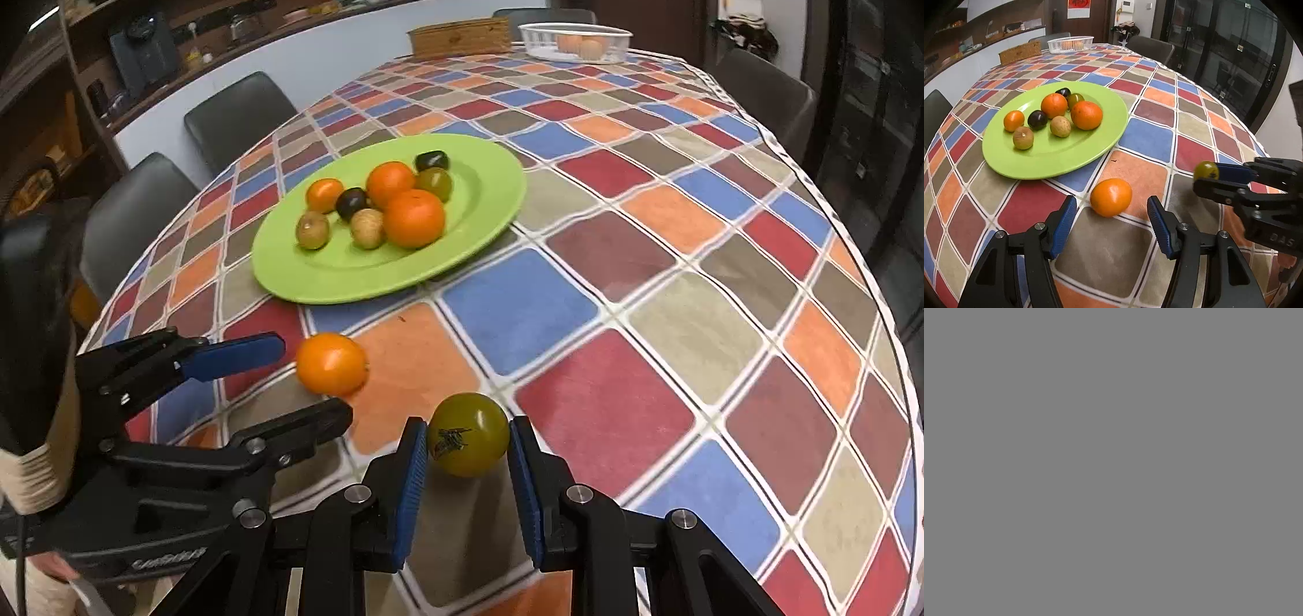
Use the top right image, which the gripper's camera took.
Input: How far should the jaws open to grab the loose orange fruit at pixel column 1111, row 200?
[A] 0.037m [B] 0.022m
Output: [A]
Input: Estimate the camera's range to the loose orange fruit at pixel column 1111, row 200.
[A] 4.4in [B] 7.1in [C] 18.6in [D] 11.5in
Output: [A]
